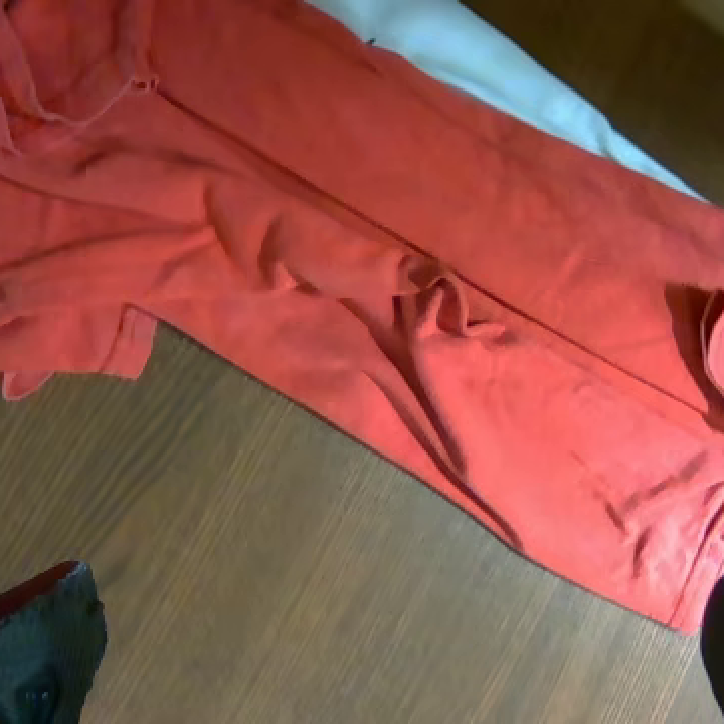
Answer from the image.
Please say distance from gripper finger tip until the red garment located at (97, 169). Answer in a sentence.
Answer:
Measured from the fingertips, the red garment located at (97, 169) is 25cm away.
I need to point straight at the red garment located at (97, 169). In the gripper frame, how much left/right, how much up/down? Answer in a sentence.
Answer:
To center the red garment located at (97, 169) on the tool axis, the gripper moves 13cm left and 3cm up.
